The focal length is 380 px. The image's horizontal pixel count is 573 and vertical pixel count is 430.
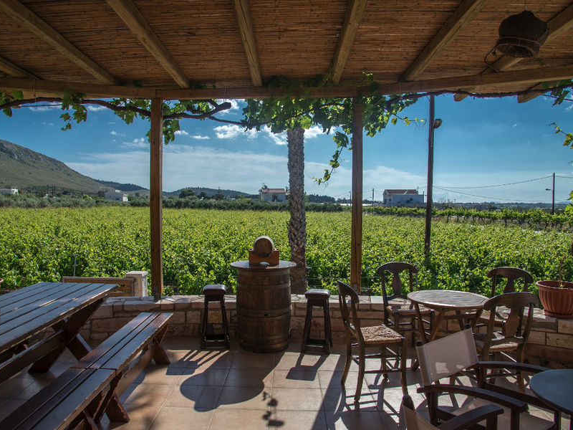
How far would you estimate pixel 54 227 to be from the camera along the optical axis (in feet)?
47.8

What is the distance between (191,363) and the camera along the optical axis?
3529mm

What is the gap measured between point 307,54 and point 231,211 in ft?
120

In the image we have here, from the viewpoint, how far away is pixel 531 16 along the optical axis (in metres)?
2.28

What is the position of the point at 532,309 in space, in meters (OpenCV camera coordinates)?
(1.82, 0.70, 2.83)

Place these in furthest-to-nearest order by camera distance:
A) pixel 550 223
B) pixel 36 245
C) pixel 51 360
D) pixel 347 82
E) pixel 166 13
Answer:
pixel 550 223, pixel 36 245, pixel 347 82, pixel 51 360, pixel 166 13

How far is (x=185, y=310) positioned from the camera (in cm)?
421

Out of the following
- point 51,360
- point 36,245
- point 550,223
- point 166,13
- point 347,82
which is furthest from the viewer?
point 550,223

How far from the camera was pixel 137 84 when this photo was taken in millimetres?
4108

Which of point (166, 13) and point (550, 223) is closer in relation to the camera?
point (166, 13)

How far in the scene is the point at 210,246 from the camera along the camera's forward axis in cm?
1077

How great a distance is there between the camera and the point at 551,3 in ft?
8.86

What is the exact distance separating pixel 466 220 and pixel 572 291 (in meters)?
34.7

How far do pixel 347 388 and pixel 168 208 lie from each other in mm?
41095

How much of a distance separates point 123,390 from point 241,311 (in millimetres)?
1432

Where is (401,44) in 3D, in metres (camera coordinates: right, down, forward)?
(0.99, -1.48, 3.29)

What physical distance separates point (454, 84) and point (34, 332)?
4.10 metres

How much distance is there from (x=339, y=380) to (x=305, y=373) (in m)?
0.30

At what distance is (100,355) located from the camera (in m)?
2.44

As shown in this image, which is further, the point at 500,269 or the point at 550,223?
the point at 550,223

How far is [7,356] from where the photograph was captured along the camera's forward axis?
315cm

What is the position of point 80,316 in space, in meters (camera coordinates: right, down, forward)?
(-1.79, 0.88, 3.22)
